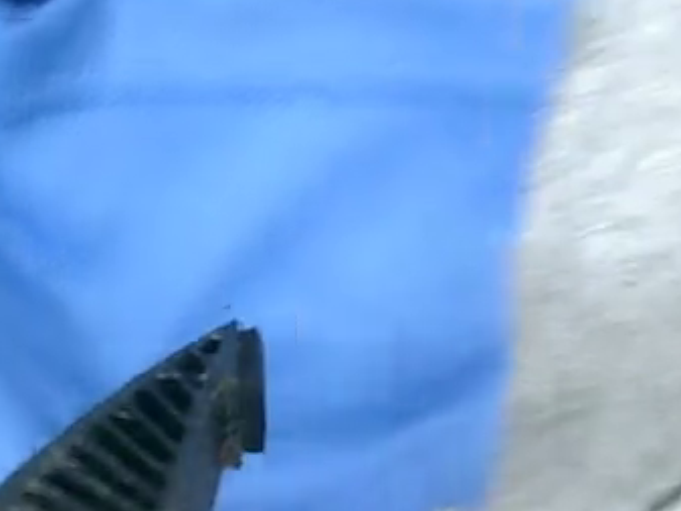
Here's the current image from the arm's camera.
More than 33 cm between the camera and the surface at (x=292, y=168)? No.
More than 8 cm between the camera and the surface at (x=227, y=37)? Yes.
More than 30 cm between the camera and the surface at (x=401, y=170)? No.
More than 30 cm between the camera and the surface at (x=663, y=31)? No.
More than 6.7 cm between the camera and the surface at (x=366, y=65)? Yes.
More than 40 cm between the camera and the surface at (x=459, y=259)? No.
